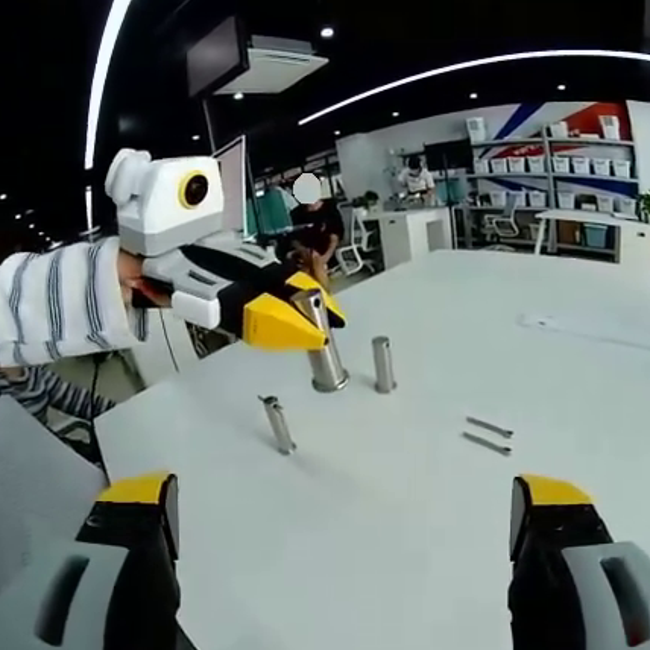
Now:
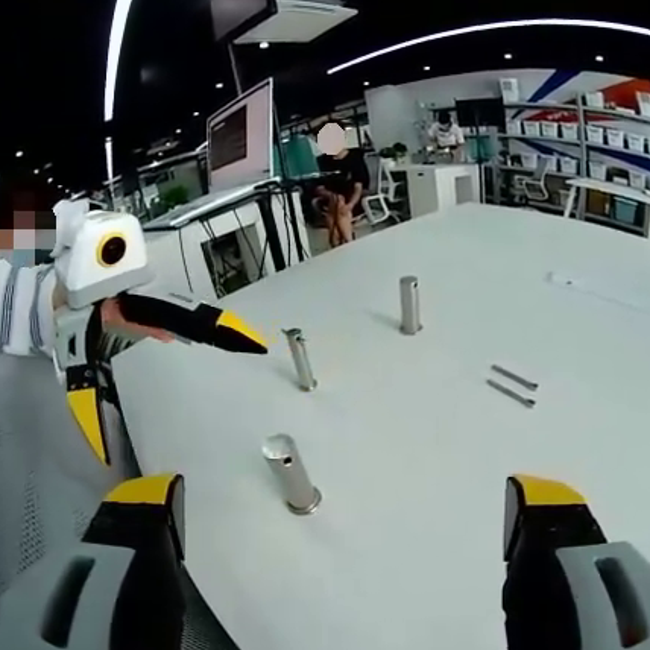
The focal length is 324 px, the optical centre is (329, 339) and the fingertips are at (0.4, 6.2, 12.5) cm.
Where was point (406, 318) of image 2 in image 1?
[380, 377]
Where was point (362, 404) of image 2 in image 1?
[341, 466]
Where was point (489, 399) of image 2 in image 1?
[466, 451]
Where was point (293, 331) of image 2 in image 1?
[270, 399]
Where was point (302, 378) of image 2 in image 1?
[281, 442]
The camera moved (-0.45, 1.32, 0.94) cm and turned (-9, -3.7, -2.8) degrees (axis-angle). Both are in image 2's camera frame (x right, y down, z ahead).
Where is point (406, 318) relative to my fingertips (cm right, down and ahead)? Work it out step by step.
Match in image 1: (380, 377)
Lens distortion: too large to triangulate
Estimated depth ≈ 35.6 cm
Right of the camera ≈ 8.7 cm
Down from the camera ≈ -2.5 cm
From the fingertips = (right, down, depth) − fingertips = (8.7, -2.5, 35.6) − (0.4, 6.2, 12.5) = (8.3, -8.7, 23.1) cm
Would closing now pinch that exact spot? no
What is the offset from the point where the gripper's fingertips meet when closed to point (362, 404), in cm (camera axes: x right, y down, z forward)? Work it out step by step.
Match in image 1: (341, 466)
Lens distortion: small
With the camera's turn undone = (341, 466) rotated by (9, 3.7, 2.8) degrees = (356, 412)
Disparity in y = 412 − 404 = 8 px, too small to triangulate
Estimated depth ≈ 28.3 cm
Right of the camera = (x − centre x) × depth ÷ focal length = (362 − 329) × 28.3 ÷ 324 = 2.9 cm
Down from the camera = (y − centre y) × depth ÷ focal length = (404 − 339) × 28.3 ÷ 324 = 5.7 cm
From the fingertips = (right, down, depth) − fingertips = (2.9, 5.7, 28.3) − (0.4, 6.2, 12.5) = (2.5, -0.5, 15.8) cm
Would closing now pinch that exact spot? no
